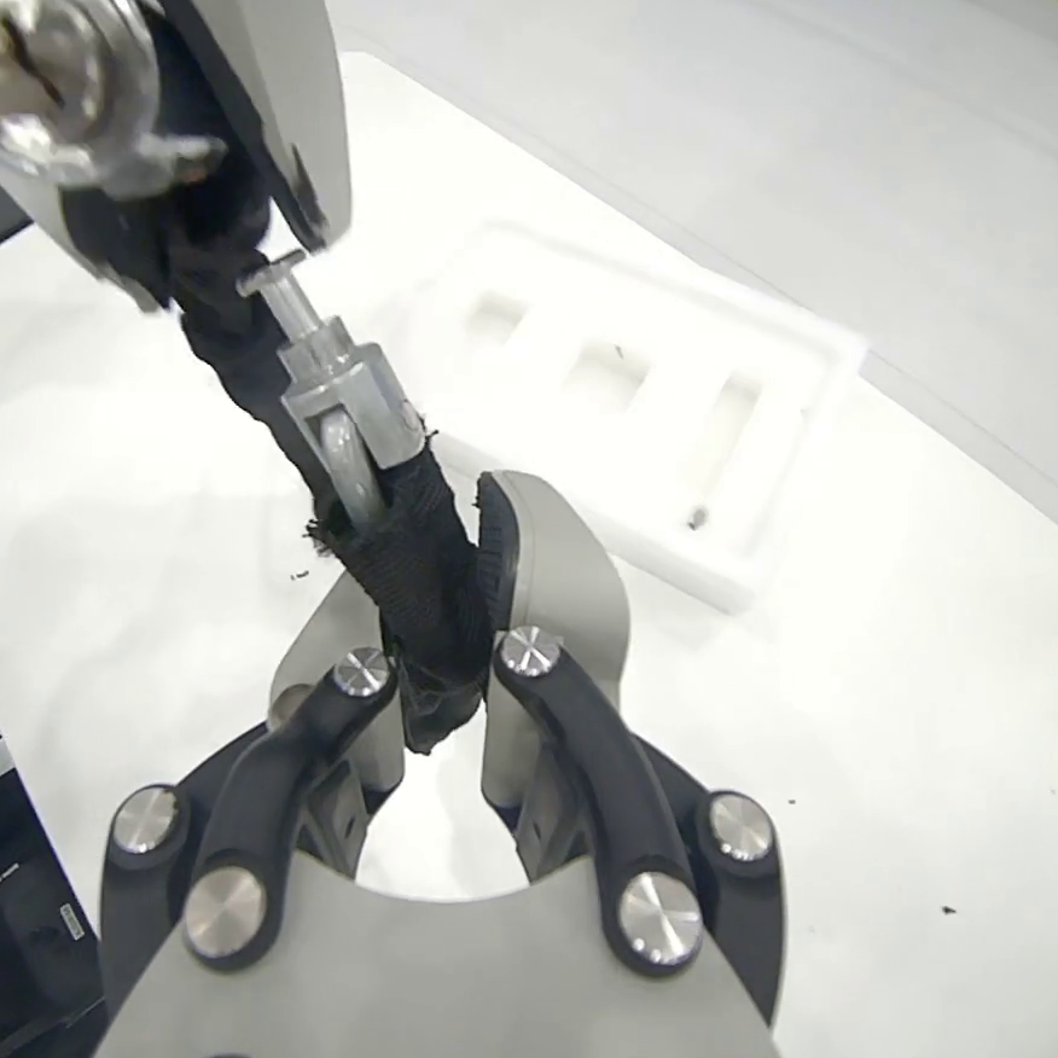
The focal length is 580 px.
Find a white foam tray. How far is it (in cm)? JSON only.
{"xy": [673, 407], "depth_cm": 37.8}
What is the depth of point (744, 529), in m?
0.34
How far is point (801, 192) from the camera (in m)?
1.26
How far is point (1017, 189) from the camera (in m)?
1.23
